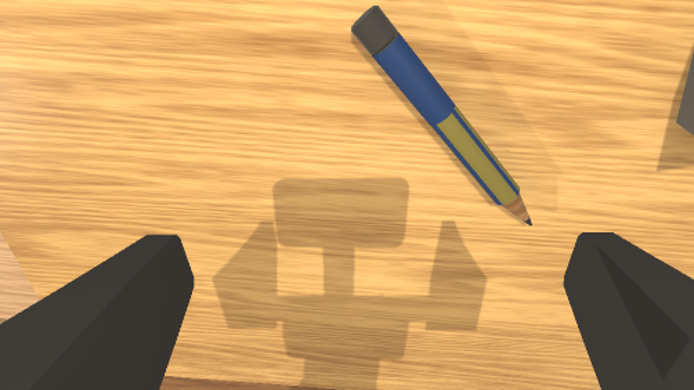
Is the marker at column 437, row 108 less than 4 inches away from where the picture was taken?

No

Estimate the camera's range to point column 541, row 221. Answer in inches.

8.4 inches

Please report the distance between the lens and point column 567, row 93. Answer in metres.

0.173 metres

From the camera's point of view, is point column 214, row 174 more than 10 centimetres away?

Yes

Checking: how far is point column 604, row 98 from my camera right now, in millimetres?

173 millimetres

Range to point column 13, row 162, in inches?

8.5 inches

